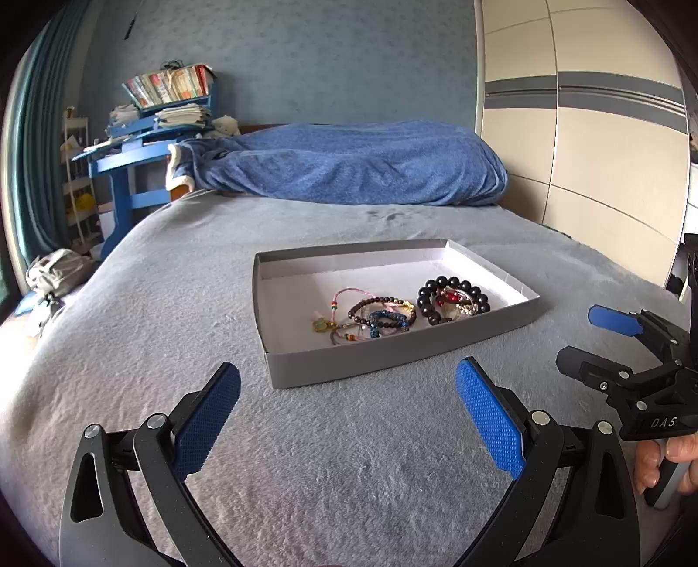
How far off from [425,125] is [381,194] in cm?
55.2

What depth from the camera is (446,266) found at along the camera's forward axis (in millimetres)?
393

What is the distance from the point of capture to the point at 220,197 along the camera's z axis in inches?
32.60

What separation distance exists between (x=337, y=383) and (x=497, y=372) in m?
0.137

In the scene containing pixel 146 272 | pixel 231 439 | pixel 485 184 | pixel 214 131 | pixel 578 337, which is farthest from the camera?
pixel 214 131

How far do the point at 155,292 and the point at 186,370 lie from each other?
158 millimetres

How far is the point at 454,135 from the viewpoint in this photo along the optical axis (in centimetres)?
101.1

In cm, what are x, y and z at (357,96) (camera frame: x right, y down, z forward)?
(5.9, -126.9, 145.1)

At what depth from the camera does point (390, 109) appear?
1.531m

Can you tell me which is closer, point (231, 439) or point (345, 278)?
point (231, 439)

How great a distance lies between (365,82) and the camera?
4.617 ft

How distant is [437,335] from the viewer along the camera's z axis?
0.671ft

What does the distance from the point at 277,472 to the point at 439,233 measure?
0.564m

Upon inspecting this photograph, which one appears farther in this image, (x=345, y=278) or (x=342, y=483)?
(x=345, y=278)

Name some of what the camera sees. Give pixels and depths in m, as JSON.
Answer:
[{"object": "shallow grey box", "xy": [392, 353], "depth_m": 0.196}, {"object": "grey bedspread", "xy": [152, 327], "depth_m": 0.220}]

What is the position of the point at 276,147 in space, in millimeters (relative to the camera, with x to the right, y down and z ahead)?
(-322, -627, 1051)

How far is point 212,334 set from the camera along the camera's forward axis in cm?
22.8

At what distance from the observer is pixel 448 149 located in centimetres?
95.5
